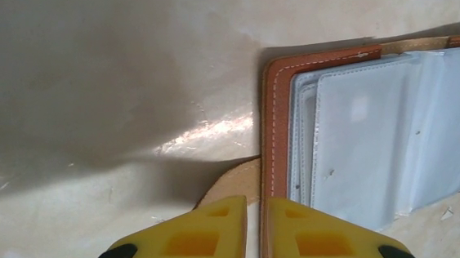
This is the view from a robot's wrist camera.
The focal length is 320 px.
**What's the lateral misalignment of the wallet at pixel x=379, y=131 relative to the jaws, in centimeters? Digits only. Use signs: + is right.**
5.5

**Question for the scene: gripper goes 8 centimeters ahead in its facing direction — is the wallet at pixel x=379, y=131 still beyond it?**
No.

